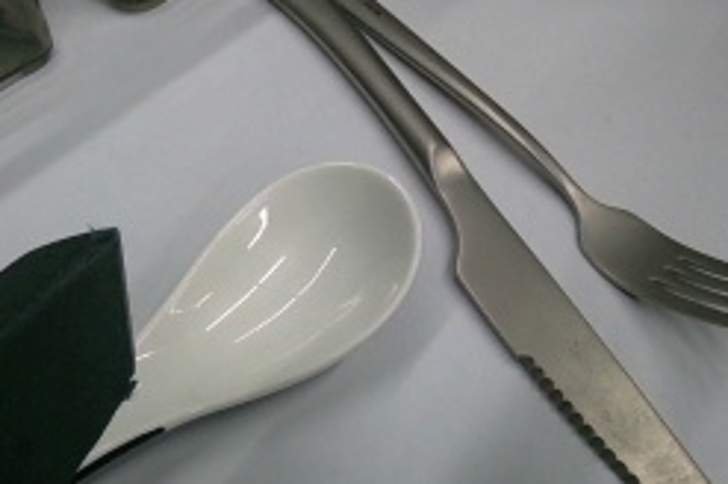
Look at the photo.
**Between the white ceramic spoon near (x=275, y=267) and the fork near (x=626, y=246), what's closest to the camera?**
white ceramic spoon

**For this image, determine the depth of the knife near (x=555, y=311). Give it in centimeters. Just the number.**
14.9

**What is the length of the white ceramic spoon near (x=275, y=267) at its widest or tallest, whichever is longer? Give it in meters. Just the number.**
0.080

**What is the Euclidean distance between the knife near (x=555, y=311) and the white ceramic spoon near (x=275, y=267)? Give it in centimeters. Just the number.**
6.5

